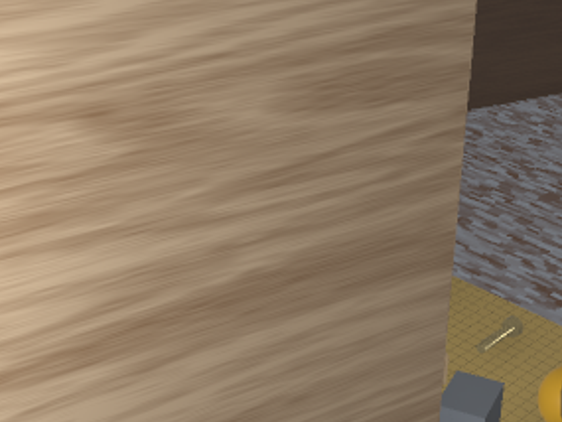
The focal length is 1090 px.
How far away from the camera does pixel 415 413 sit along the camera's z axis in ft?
2.625

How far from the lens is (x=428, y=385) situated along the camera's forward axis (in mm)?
795

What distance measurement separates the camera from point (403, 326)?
75.5 centimetres

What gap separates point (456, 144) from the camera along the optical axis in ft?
2.333

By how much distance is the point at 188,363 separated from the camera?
67.0 centimetres

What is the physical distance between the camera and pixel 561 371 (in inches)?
34.19

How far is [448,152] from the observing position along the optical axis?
710mm
